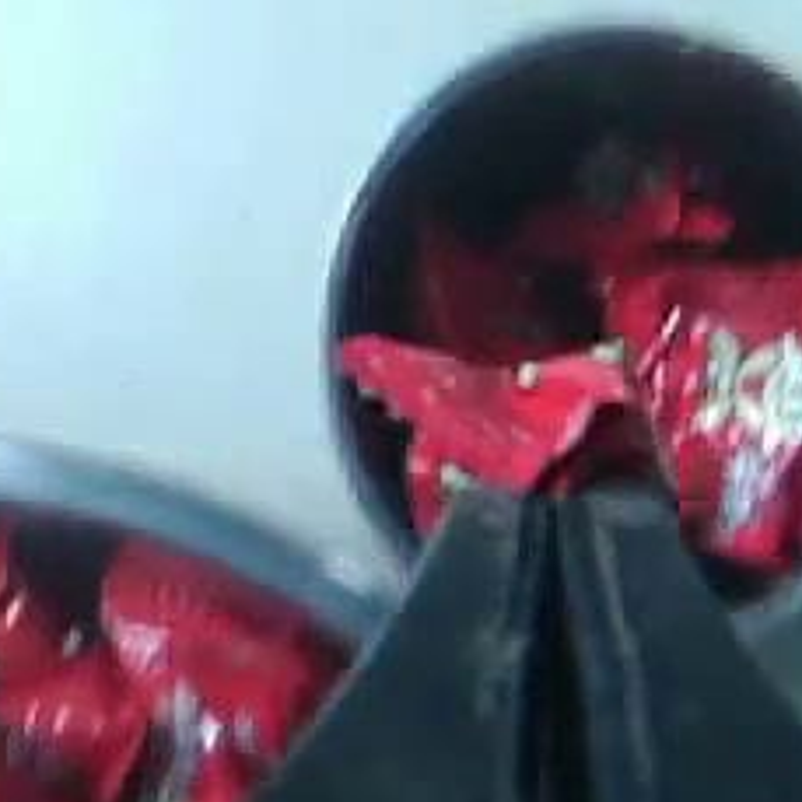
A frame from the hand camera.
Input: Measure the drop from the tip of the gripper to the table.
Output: 5.4 inches
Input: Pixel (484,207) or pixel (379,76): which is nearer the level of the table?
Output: Pixel (379,76)
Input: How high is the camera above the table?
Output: 10.3 inches
